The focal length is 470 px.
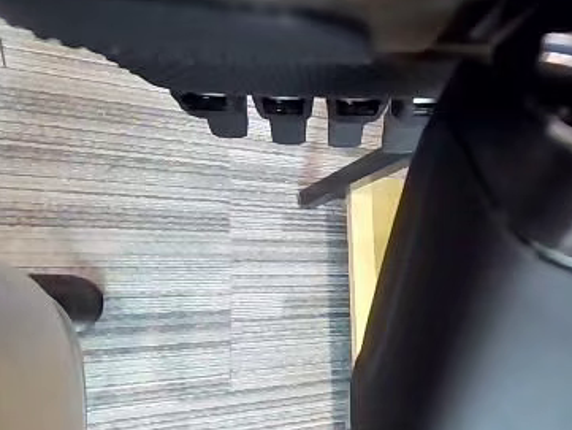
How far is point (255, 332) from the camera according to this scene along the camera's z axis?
608mm

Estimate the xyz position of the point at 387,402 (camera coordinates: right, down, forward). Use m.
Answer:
(0.011, 0.020, 0.050)

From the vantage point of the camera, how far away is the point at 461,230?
4.1 centimetres

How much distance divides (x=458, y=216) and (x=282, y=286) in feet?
1.951

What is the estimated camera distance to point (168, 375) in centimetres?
56.6

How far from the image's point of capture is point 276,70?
6.1cm

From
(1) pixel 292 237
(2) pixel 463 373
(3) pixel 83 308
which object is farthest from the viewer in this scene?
(1) pixel 292 237

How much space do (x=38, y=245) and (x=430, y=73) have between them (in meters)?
0.556

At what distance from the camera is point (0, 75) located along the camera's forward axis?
1.762 ft

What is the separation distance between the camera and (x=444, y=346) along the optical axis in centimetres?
4.3

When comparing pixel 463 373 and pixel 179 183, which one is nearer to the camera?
pixel 463 373

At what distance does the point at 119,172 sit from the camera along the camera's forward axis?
571 mm

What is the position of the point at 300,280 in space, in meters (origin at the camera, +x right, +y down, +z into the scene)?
(0.020, 0.088, 0.638)

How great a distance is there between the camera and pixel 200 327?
585mm

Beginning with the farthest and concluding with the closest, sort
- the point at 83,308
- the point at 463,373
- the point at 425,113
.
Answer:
1. the point at 83,308
2. the point at 425,113
3. the point at 463,373

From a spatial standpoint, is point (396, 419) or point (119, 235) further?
point (119, 235)

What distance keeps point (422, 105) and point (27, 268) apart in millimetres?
539

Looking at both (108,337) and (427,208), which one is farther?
(108,337)

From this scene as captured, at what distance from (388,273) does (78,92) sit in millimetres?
584

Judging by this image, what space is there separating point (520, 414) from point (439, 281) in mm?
13

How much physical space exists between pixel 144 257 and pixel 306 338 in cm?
23.2

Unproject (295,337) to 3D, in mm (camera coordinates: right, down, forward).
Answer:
(14, 161, 627)

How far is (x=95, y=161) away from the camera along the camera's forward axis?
56.2cm
